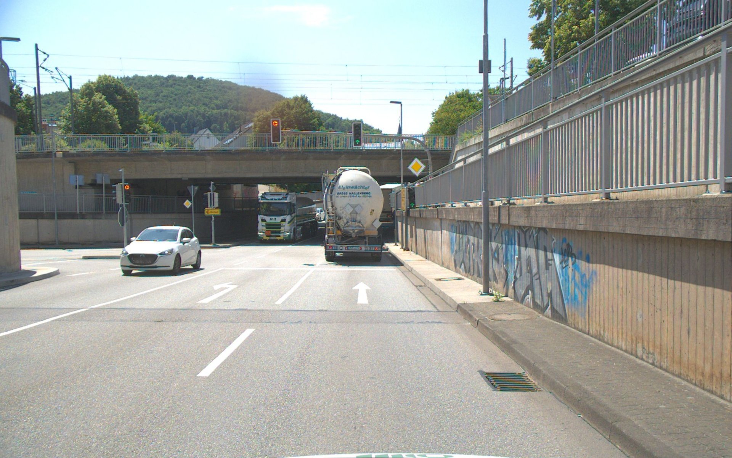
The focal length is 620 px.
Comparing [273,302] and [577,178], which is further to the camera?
[273,302]

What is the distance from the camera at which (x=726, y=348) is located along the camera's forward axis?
498 cm

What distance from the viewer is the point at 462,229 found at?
17.5m

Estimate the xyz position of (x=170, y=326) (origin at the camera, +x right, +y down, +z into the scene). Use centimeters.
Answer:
(-309, 149, 944)

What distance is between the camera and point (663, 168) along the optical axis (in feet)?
20.1

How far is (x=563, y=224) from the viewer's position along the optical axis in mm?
8509

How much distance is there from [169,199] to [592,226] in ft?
173

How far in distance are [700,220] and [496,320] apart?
4677mm

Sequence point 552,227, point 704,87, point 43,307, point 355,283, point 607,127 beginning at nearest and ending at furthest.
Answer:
1. point 704,87
2. point 607,127
3. point 552,227
4. point 43,307
5. point 355,283

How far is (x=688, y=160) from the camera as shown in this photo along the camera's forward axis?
5689 mm

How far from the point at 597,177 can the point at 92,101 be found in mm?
75388

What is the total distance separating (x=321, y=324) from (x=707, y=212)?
626cm

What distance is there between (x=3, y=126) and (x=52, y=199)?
1157 inches

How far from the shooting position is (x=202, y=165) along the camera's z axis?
153 ft

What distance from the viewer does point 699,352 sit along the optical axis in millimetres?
5401

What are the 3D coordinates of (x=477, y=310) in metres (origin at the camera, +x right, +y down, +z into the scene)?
(1.80, 1.38, 10.45)

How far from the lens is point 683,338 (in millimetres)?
5648

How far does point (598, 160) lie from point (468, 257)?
9.02 metres

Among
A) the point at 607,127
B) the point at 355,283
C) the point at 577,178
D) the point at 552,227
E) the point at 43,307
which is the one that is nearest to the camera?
the point at 607,127

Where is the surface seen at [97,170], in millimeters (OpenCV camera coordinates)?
(-20160, -3859, 45134)

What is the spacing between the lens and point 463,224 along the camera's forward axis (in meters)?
17.1

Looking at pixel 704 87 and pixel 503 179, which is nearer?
pixel 704 87
